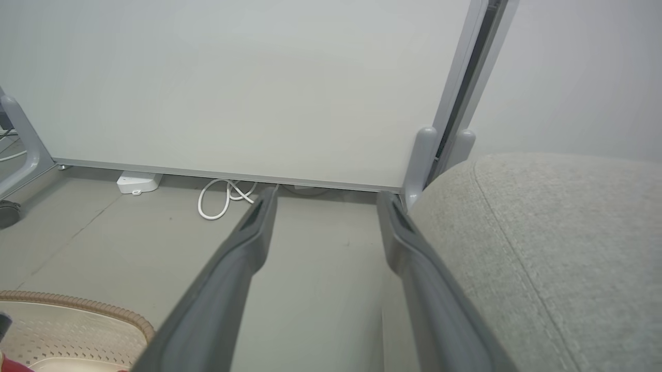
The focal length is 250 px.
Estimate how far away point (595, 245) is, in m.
0.14
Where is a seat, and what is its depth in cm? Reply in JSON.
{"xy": [557, 243], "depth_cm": 14.8}
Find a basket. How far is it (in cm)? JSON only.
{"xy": [77, 304], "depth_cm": 28.2}
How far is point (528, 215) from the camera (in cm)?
17.2
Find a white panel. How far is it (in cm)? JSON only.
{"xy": [233, 88], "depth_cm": 50.1}
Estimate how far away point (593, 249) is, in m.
0.14
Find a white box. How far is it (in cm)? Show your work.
Location: (138, 181)
Opposite edges: (117, 181), (158, 185)
Size in the image = √((158 − 117)² + (185 − 181)²) = 41 px
Actual size ≈ 10.2 cm
Distance from the camera = focal length × actual size ÷ size in the image = 250 × 10.2 ÷ 41 = 62.2 cm
